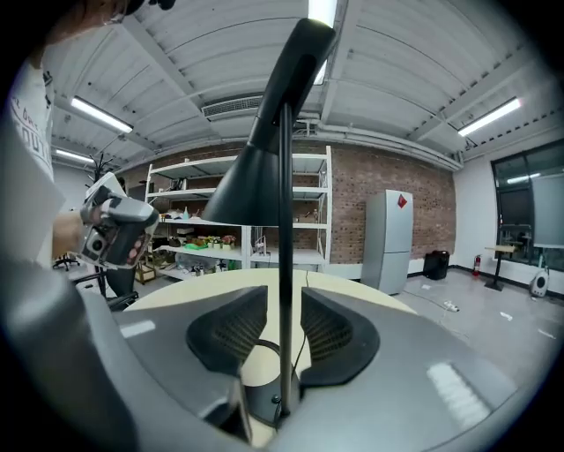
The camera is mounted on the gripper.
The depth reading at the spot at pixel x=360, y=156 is 2.04 m.
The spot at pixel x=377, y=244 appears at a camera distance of 1.62 m.
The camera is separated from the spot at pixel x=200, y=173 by 2.00 m.
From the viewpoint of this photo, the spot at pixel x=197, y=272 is 1.78 m away.
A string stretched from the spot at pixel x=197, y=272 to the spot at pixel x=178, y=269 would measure 0.46 m.
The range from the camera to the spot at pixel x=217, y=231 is 2.17 m.
